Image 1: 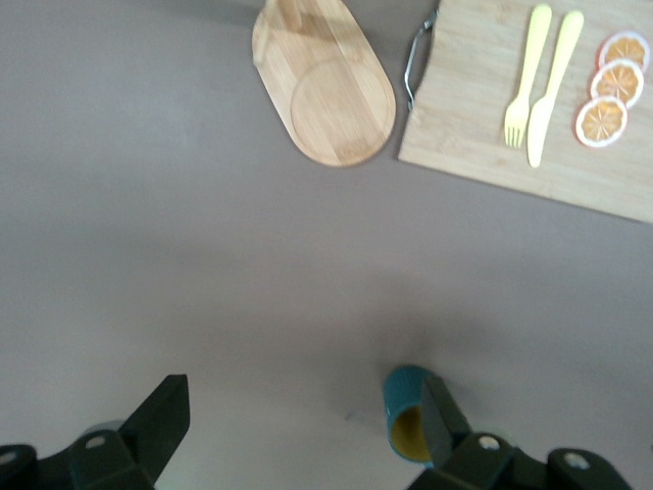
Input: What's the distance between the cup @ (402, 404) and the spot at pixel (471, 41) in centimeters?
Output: 43.4
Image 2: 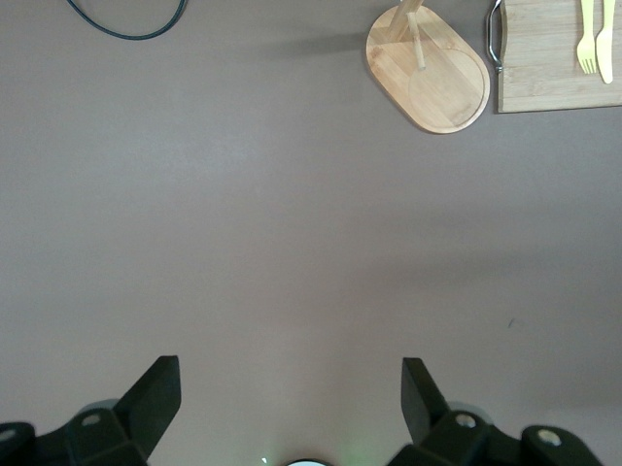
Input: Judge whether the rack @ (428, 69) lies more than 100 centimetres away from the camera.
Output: no
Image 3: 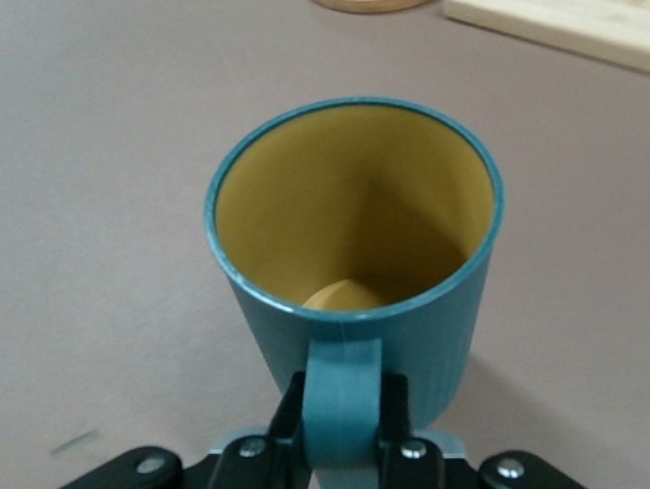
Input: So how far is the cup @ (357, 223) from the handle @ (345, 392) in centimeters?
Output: 9.1
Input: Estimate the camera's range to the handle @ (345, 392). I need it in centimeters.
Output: 13.4
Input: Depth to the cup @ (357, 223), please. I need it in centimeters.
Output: 21.4
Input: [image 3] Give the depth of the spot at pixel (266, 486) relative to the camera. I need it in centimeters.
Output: 11.0
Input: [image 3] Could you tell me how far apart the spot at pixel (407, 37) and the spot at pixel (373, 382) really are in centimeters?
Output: 33.4
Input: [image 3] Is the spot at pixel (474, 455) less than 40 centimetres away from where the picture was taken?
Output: yes
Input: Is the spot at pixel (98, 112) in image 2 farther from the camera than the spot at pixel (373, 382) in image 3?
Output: yes
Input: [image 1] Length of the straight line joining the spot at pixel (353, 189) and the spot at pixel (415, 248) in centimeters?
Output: 11.2
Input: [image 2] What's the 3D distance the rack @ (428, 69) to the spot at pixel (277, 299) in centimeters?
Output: 44.9
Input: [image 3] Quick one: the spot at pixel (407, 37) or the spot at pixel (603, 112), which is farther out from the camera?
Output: spot at pixel (407, 37)
